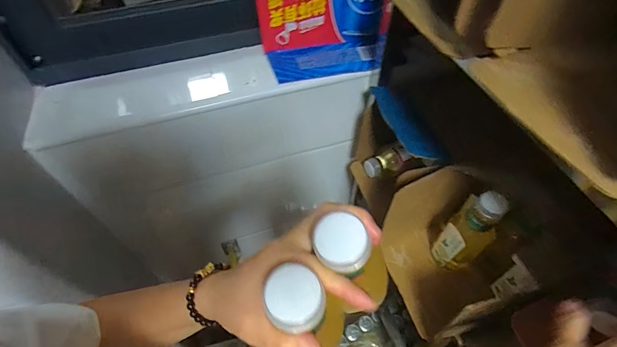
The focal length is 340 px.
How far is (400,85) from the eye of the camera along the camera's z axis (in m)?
0.612

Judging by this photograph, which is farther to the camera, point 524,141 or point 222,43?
point 222,43

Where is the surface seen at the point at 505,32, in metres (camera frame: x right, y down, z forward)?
(0.183, -0.131, 0.311)

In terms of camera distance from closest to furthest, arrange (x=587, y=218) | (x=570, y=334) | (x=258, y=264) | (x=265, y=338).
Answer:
(x=265, y=338), (x=258, y=264), (x=570, y=334), (x=587, y=218)

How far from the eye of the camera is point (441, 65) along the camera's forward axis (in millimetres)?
575

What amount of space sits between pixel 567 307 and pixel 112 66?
717 mm

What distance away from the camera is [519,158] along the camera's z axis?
0.512 m

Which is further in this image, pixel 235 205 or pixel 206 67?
pixel 235 205

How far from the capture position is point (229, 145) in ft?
2.197

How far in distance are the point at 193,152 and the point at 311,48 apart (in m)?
0.304

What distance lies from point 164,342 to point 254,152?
44.1 centimetres

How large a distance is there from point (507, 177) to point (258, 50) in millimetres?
501

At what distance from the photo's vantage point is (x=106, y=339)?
0.324 m

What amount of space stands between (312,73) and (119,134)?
34.7cm

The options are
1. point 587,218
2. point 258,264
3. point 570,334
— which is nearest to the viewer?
point 258,264

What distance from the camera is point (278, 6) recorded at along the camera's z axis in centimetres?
59.0

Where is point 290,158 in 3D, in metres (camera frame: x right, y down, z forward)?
(-0.041, -0.034, 0.758)

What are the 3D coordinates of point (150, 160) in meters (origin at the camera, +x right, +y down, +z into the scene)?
(-0.296, -0.025, 0.629)

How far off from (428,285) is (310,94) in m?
0.411

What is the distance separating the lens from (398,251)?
63.8 cm

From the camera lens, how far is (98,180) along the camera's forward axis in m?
0.631

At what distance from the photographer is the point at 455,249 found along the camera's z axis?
0.560 metres

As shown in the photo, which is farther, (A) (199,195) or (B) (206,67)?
(A) (199,195)
